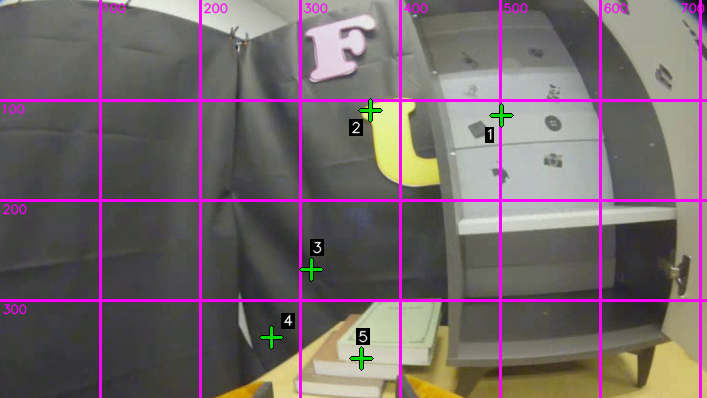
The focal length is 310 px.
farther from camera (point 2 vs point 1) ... point 2
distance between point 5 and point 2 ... 811 millimetres
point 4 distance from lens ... 1040 millimetres
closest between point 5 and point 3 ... point 5
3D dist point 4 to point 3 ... 381 millimetres
